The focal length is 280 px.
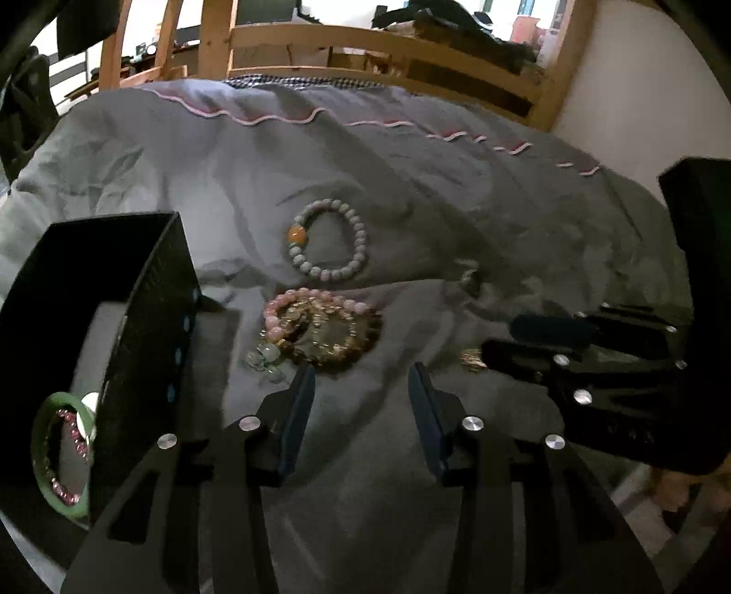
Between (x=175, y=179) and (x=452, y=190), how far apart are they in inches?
10.74

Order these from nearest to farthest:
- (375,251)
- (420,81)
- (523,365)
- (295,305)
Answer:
(523,365) → (295,305) → (375,251) → (420,81)

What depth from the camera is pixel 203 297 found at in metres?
0.166

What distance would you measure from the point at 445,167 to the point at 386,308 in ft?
0.677

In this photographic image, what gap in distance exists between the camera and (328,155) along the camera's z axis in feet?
0.843

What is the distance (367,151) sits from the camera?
0.817 feet

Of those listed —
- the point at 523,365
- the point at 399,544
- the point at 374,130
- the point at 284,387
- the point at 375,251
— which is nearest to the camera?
the point at 399,544

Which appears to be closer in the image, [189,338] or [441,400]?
[441,400]

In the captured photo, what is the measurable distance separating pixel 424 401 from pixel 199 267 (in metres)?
0.163

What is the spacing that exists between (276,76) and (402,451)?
0.892 meters

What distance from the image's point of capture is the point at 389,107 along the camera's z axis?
38.6cm

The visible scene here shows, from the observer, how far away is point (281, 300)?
0.559 ft

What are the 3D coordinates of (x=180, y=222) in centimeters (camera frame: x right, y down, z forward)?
(-9.5, -4.2, 11.9)

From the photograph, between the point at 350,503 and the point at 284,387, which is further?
the point at 284,387

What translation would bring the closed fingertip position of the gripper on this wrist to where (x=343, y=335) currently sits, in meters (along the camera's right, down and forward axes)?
(-0.011, -0.017, 0.034)

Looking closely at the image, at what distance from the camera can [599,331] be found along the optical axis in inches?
4.75

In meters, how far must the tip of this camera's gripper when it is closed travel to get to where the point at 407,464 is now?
0.047

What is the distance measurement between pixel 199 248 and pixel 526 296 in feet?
0.868

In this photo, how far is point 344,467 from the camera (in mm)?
115

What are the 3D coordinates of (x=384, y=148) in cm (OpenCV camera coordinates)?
(2.4, -17.5, 28.2)

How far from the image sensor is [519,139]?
40.2 cm

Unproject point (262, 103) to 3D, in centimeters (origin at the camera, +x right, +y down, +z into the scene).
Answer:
(-15.4, -30.8, 33.1)

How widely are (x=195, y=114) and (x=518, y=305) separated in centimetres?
42.7

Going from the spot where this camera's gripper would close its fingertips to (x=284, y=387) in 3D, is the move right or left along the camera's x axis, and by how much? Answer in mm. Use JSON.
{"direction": "left", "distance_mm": 41}

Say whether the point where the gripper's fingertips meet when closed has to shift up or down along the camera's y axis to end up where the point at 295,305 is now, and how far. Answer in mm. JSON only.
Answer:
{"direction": "up", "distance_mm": 34}

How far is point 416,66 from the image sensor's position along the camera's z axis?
645 millimetres

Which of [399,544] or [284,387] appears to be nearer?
[399,544]
